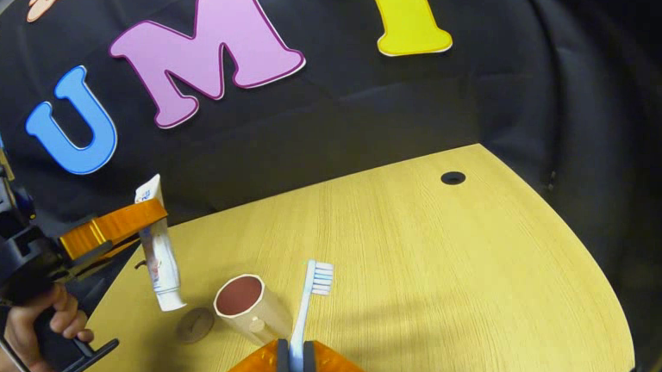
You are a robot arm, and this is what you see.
* **point-to-point distance the surface at [68, 331]–the surface at [75, 313]:** 1.0 inches
* **depth at the surface at [166, 155]:** 24.0 inches
* **estimated depth of the surface at [75, 313]:** 6.2 inches
* **the surface at [68, 331] or the surface at [319, 321] in front:** the surface at [68, 331]
* **depth of the surface at [218, 319]:** 15.6 inches
